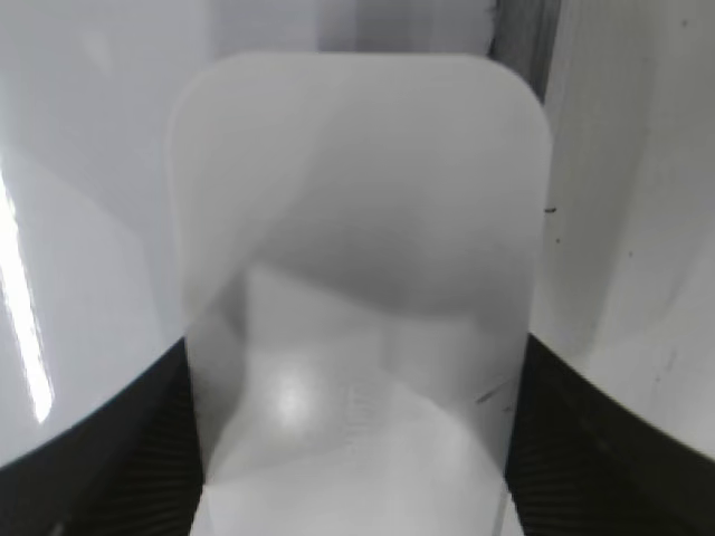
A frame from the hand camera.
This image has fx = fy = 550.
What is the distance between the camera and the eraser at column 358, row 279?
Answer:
92mm.
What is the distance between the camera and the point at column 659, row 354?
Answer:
168mm.
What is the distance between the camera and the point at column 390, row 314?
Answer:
94mm.
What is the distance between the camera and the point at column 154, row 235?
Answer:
151mm.
